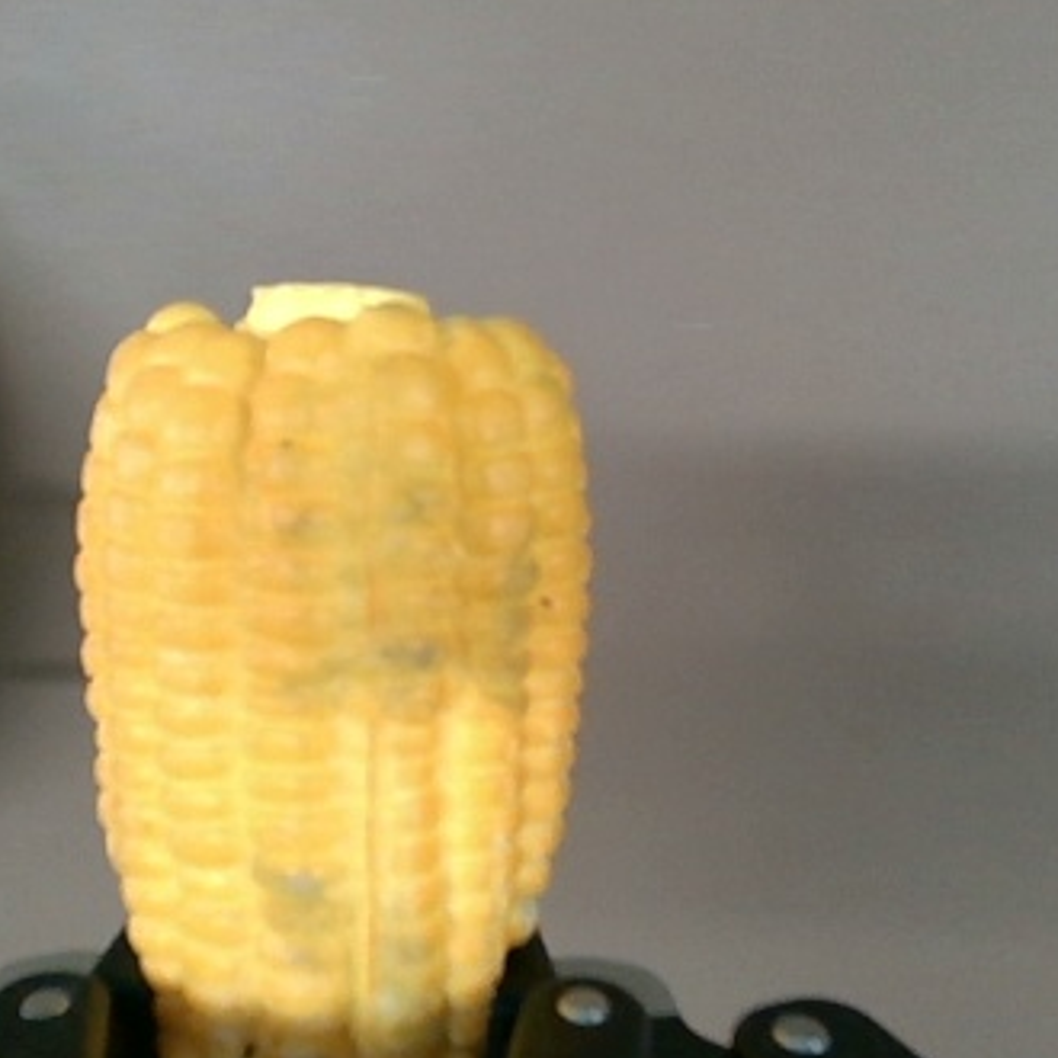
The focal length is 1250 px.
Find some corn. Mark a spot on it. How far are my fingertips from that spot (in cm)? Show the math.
Where the fingertips would meet: at (352, 908), depth ≈ 16.4 cm
Corn: at (338, 517), depth ≈ 10.9 cm
Ahead = object depth − fingertip depth = 10.9 − 16.4 = -5.5 cm
Right of the fingertips ≈ 0.2 cm
Down from the fingertips ≈ -5.4 cm
Distance = √(ahead² + right² + down²) = √((-5.5)² + 0.2² + (-5.4)²) = 7.7 cm
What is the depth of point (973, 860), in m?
0.45
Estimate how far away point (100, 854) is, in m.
0.47
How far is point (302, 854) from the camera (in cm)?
11.3
